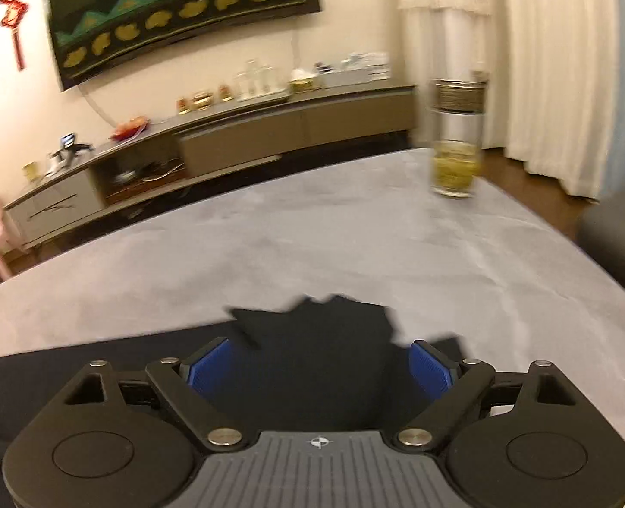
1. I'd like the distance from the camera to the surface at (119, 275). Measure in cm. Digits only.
39.1
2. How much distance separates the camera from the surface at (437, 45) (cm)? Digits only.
131.6
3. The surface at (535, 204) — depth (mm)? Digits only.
1246
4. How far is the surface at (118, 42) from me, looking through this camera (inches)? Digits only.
45.8
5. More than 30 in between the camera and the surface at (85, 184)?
Yes.
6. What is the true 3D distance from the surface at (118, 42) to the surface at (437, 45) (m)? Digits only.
1.626
